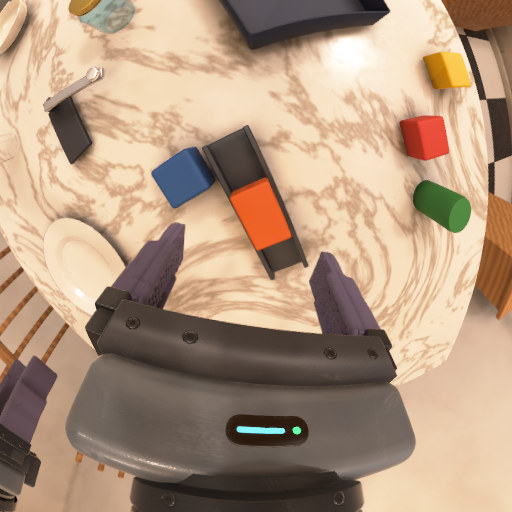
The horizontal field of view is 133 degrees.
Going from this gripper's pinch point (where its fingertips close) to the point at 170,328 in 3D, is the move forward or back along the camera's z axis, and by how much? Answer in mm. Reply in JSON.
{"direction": "back", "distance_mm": 95}

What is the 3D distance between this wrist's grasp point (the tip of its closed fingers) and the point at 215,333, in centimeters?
9.6

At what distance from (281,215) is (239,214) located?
51 mm

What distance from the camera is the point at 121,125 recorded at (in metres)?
0.247

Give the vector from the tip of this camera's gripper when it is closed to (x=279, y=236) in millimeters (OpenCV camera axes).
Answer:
(33, -24, 125)

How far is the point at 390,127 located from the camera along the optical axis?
0.818ft

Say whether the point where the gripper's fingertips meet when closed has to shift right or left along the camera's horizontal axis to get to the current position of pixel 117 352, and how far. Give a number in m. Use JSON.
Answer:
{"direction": "left", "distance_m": 0.034}

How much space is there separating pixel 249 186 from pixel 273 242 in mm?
77

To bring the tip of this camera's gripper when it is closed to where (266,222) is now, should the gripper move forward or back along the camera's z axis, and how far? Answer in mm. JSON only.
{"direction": "forward", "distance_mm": 115}

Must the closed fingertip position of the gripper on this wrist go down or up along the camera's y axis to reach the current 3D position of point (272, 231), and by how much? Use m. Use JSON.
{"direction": "up", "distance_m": 0.030}

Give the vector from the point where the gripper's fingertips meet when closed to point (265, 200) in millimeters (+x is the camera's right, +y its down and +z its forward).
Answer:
(14, -64, 101)

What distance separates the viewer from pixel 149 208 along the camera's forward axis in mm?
318

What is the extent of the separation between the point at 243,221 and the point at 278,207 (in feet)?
0.151

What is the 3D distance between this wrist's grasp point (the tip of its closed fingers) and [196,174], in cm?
15.1

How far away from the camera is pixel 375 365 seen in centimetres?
6.0

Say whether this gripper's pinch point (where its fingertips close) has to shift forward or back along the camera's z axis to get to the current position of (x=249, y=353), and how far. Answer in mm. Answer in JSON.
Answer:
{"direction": "back", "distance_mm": 96}

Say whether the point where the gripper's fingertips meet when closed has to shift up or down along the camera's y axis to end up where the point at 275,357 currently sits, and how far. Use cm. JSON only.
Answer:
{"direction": "down", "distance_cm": 3.0}

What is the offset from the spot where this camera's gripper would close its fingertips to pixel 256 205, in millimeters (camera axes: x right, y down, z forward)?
(4, -59, 104)

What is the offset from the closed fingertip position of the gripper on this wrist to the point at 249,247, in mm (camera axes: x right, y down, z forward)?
(-7, -13, 201)

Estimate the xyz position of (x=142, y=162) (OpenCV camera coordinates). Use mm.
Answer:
(-170, -140, 280)
